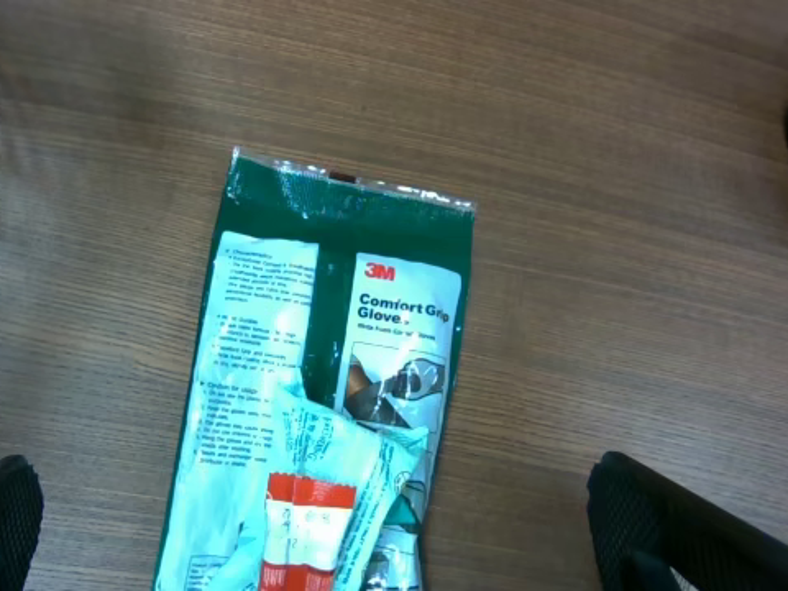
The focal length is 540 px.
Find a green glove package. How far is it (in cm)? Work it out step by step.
Pixel: (334, 309)
Edge pixels: (193, 369), (443, 411)
Size in pixels = sqrt((443 - 193)^2 + (411 - 369)^2) = 254 px
Physical size: about 12.5 cm
Distance from the camera = focal length * physical size / size in pixels = 540 * 12.5 / 254 = 26.6 cm
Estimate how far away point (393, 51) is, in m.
0.316
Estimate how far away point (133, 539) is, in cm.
25.3
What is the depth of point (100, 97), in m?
0.286
